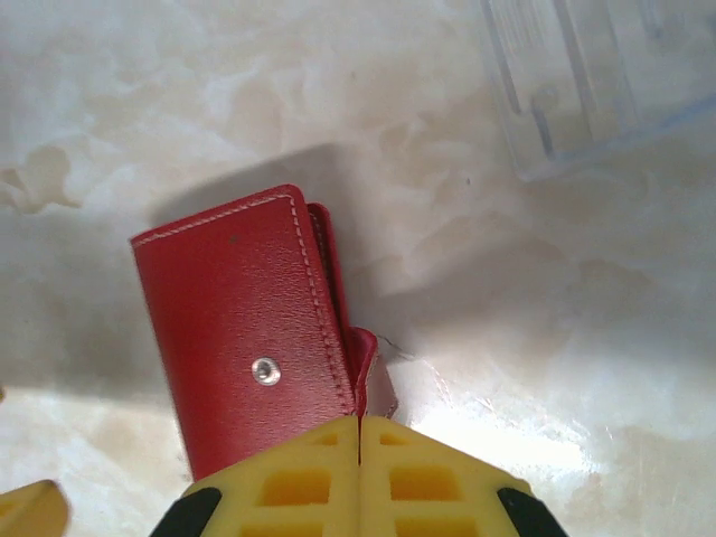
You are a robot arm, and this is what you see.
Prompt: Give the depth of point (558, 403) relative to the camera.
A) 0.131 m
B) 0.063 m
Response: A)

Prompt: Find the distance between point (204, 359) and the camera.
A) 0.273 m
B) 0.072 m
C) 0.037 m
D) 0.140 m
Response: D)

Prompt: What margin of depth does point (36, 359) have over point (677, 383)?
A) 0.052 m
B) 0.078 m
Response: B)

Prompt: Camera distance of point (69, 232)?
A) 0.182 m
B) 0.077 m
C) 0.118 m
D) 0.281 m
Response: A)

Prompt: Not the pixel distance, the real one: how far is point (486, 257) from point (558, 403)?
A) 0.094 m
B) 0.180 m
C) 0.049 m
Response: C)

